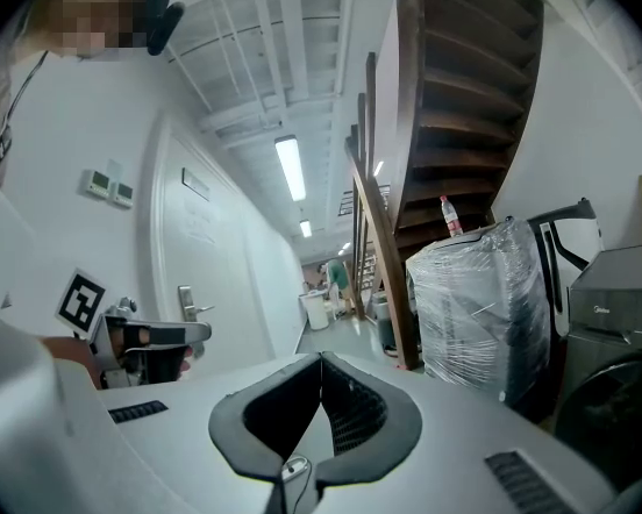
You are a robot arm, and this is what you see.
In camera coordinates, point (272, 150) has a depth of six feet.
Along the camera's viewing axis, point (229, 142) is four feet out.
The z-distance from the camera to point (479, 326) is two feet.
The depth of point (350, 345) is eight feet.
Along the camera's viewing axis, point (277, 233) is eleven feet out.
